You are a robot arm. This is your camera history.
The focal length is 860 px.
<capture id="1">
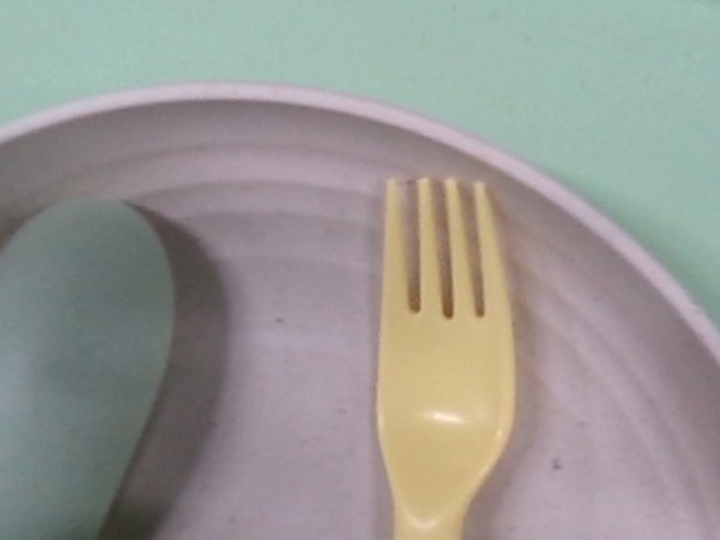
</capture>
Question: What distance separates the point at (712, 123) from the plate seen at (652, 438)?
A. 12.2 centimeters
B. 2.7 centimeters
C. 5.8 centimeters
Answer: C

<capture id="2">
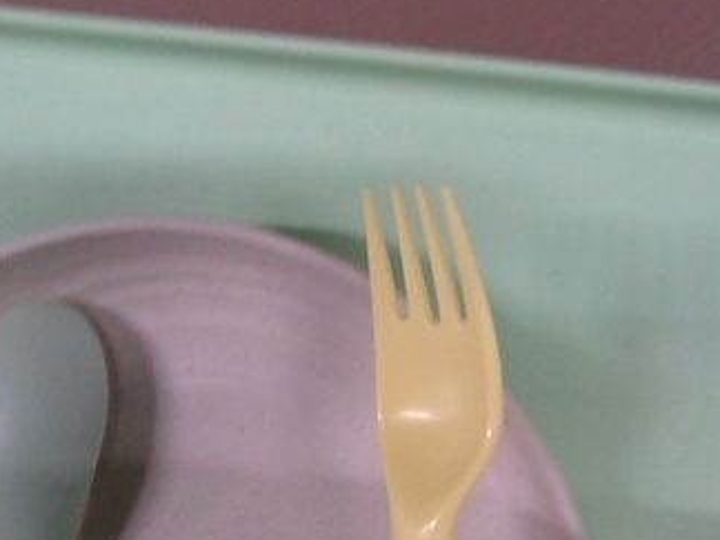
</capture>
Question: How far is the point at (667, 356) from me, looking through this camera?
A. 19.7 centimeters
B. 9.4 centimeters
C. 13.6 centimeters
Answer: A

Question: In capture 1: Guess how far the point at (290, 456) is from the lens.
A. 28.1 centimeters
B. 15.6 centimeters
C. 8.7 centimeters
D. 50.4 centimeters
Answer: B

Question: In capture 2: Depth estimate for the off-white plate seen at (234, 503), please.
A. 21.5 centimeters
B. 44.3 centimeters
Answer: A

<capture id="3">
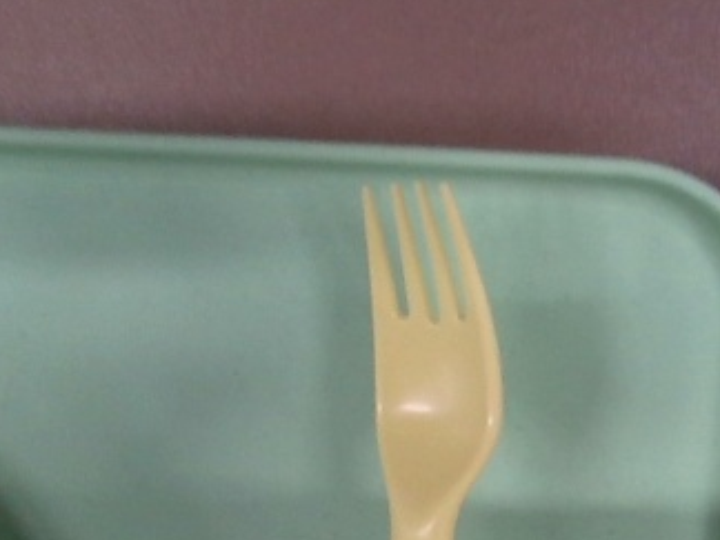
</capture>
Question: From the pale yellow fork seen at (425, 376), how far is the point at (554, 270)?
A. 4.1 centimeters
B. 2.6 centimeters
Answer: A

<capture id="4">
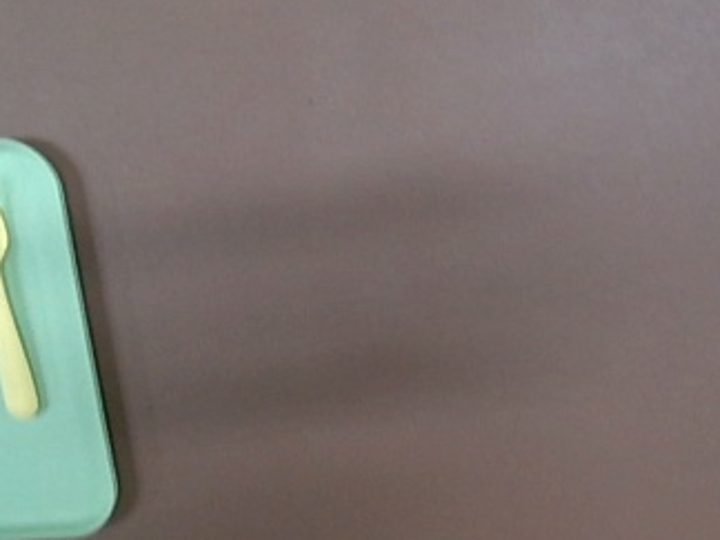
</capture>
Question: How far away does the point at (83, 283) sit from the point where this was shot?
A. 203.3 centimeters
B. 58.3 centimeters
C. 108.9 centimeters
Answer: B

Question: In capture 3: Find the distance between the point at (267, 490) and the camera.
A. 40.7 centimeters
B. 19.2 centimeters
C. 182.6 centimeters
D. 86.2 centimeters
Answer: B

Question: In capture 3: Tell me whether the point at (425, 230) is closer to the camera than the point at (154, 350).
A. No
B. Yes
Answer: B

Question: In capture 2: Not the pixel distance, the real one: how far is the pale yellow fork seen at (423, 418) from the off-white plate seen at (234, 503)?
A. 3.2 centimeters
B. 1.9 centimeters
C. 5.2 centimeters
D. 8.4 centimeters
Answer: D

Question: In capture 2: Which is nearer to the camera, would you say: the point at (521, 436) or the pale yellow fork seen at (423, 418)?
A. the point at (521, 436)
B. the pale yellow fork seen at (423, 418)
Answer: B

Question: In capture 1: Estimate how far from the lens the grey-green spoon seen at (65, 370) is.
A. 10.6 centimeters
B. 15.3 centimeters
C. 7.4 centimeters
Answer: B

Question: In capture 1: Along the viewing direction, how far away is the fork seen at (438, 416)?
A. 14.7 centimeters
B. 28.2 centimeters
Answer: A

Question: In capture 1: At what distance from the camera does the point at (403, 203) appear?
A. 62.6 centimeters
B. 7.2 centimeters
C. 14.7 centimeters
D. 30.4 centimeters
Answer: C

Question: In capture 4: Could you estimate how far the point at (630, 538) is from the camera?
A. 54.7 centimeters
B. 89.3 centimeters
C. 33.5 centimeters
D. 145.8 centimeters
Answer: A

